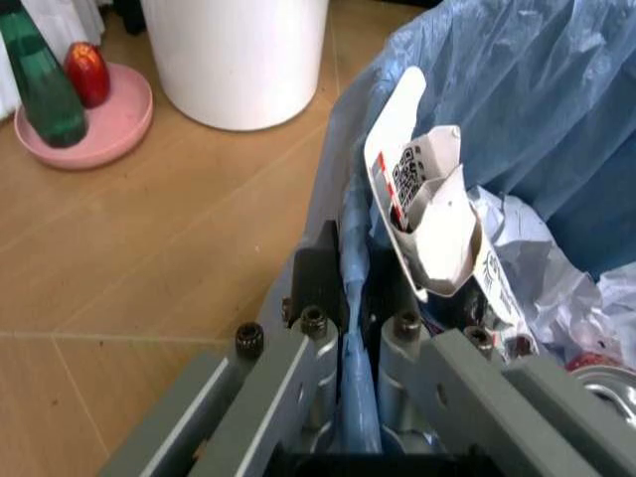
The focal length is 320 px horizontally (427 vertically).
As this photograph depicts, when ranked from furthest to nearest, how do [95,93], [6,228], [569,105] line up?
[95,93] → [6,228] → [569,105]

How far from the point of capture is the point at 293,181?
1.880 feet

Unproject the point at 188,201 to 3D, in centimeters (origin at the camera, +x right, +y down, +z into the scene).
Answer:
(-21.1, -4.8, 52.3)

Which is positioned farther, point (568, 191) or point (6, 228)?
point (6, 228)

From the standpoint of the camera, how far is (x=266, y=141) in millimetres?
612

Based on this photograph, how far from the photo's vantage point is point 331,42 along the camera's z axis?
0.815 metres

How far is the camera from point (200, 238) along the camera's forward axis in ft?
1.619

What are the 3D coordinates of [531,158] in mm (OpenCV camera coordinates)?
(145, -42, 214)

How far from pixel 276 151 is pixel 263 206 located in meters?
0.106

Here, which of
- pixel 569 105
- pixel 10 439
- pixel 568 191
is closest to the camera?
pixel 569 105

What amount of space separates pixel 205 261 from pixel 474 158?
380 millimetres

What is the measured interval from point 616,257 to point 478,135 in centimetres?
11.2

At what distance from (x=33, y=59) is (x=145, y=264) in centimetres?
28.3

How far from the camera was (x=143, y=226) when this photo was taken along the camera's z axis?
1.609 feet

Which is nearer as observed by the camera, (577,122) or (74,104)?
(577,122)

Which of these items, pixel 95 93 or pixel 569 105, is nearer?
pixel 569 105

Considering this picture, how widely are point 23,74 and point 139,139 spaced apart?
16.2cm

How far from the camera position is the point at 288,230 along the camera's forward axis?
20.54 inches

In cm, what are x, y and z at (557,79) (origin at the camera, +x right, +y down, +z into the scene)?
(13.8, -6.9, 18.1)

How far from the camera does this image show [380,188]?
112mm

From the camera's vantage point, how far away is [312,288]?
10.6cm

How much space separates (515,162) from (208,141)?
1.687ft

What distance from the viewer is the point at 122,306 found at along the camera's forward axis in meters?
0.428
